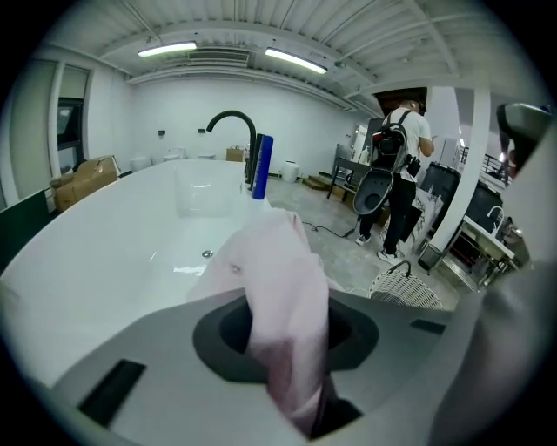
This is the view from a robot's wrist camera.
In this picture, how far from the camera is the spot at [363, 218]? In centimeters, please. Roughly is fine. -> Approximately 128 cm.
Is the spot at [329, 153] farther from the camera than the spot at [345, 210], or is it the other way around? -> The spot at [329, 153].
For this image, determine the depth of the spot at [355, 152]. In centimeters, please. Roughly is fine. -> Approximately 381 cm.
Which would the camera see as farther away: the spot at [328, 143] or the spot at [354, 191]? -> The spot at [328, 143].
What's the camera's distance to the spot at [337, 132]? In centimeters, please. Roughly is fine. -> Approximately 344 cm.
how far is the spot at [354, 191] from the spot at [355, 152] in real life
In centimeters, please. Roughly is fine. -> Approximately 260 cm.
